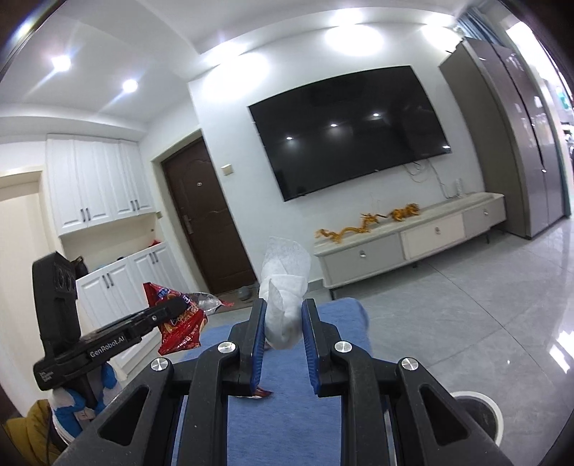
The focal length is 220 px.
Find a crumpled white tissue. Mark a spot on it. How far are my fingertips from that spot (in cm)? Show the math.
Where the fingertips would meet: at (285, 310), depth ≈ 12.9 cm
Crumpled white tissue: at (285, 283), depth ≈ 13.2 cm
Ahead = object depth − fingertip depth = 13.2 − 12.9 = 0.3 cm
Right of the fingertips ≈ 0.0 cm
Down from the fingertips ≈ -1.6 cm
Distance = √(ahead² + right² + down²) = √(0.3² + 0.0² + (-1.6)²) = 1.6 cm
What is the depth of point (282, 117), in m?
1.526
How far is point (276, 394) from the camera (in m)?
0.385
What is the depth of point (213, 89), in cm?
160.5
